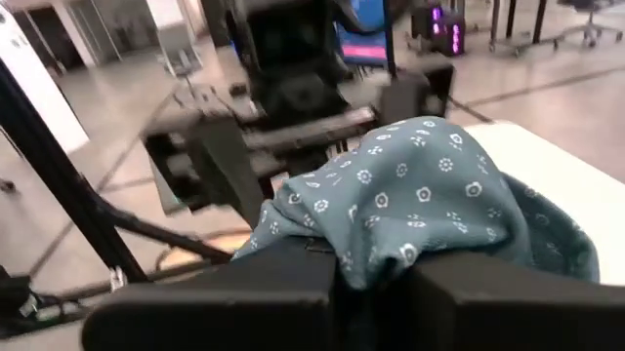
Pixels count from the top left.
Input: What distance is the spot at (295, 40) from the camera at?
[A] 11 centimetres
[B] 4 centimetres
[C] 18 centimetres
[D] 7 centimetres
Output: [C]
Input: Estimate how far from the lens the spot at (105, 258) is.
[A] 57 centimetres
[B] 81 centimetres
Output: [A]
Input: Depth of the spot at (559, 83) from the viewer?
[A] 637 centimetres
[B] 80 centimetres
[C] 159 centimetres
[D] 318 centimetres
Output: [D]
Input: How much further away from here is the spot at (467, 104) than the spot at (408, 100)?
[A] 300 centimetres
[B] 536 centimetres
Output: [A]
